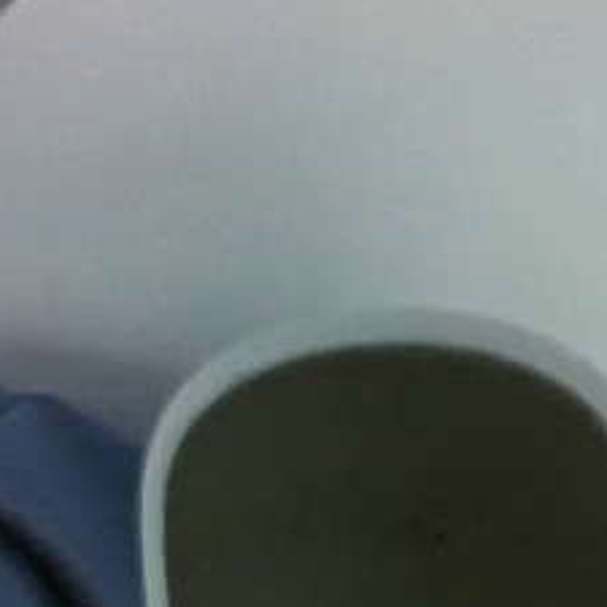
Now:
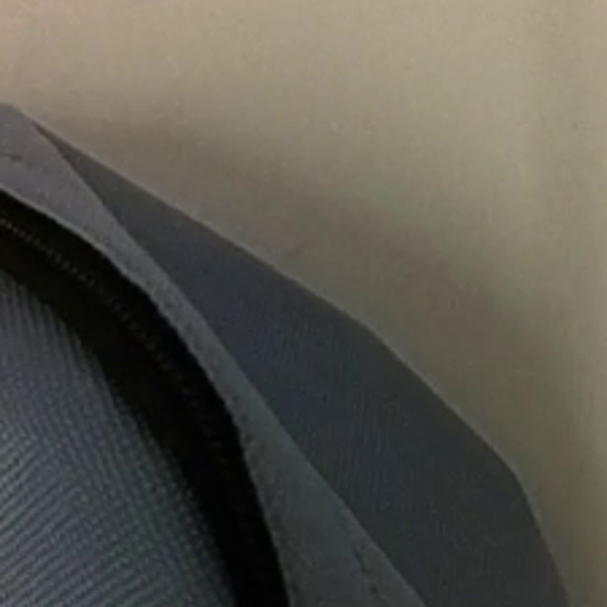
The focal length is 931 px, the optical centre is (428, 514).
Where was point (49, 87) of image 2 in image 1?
[82, 322]
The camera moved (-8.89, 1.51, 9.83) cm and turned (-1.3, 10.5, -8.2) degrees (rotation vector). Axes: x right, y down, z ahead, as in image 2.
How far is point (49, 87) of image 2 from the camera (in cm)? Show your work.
In image 1: (82, 322)
Lens distortion: too large to triangulate
Depth by eye ≈ 26.0 cm
